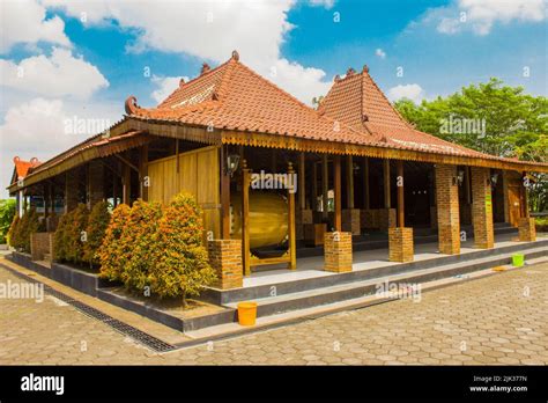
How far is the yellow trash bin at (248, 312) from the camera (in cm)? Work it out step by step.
Opposite edges: (247, 301), (247, 326)
Actual size ≈ 39.1 cm
Size in the image = 326 − 301 = 25 px
Focal length ≈ 420 px
Depth = focal length × actual size / size in the image = 420 × 39.1 / 25 = 656.9 cm
